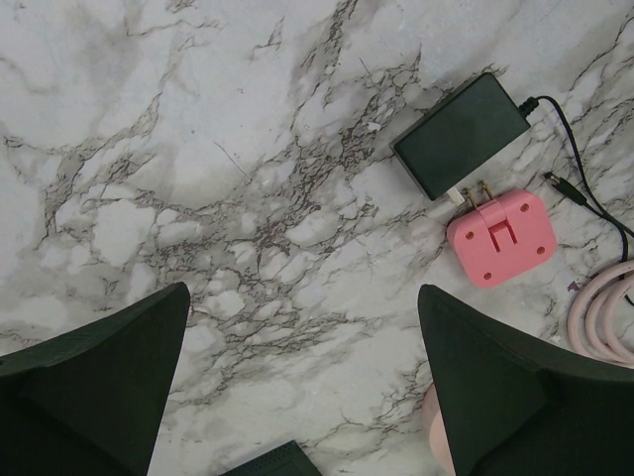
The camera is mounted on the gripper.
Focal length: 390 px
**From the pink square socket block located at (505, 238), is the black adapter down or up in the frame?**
up

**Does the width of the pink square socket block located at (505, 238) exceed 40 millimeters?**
yes

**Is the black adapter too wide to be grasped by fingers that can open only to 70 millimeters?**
no

